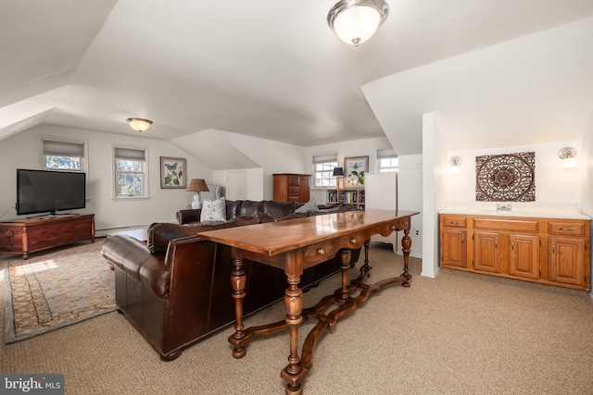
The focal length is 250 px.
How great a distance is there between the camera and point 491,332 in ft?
6.37

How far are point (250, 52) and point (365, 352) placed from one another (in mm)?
2720

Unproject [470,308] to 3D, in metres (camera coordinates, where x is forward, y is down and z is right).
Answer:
(2.34, 1.04, 1.62)

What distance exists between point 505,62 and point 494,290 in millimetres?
2350

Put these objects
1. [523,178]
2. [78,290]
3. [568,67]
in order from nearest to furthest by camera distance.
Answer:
[568,67], [78,290], [523,178]

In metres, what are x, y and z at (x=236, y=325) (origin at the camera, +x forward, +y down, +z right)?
(1.73, 0.88, -0.41)

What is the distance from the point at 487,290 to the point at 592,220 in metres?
1.23

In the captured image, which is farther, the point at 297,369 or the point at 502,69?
the point at 502,69

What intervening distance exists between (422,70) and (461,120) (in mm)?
981

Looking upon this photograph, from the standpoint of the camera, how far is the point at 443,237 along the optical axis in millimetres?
3408

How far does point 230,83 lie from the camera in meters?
3.17

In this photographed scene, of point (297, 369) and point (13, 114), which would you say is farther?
point (13, 114)

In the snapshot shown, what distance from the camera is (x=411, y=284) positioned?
2955 mm

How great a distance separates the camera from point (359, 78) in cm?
297

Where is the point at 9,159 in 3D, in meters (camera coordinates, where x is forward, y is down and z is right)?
(4.69, -0.71, -5.36)

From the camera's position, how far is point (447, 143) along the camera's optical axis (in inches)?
146

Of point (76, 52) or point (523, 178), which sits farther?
point (523, 178)

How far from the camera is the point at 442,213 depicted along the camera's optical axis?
340 cm

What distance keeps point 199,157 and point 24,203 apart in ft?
12.2

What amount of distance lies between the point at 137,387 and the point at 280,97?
11.2ft

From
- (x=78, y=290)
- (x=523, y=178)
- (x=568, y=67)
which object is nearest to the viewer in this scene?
(x=568, y=67)

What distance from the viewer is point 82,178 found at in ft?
16.7

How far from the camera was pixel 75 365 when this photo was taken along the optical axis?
1.60 m
